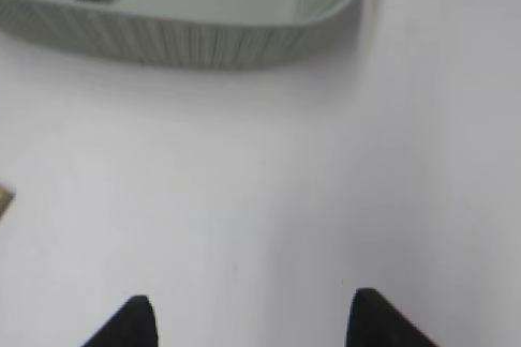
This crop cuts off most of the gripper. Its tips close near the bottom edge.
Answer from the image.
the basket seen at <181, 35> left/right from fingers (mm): left by 27
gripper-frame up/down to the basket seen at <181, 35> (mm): up by 54
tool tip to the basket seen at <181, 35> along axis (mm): 132
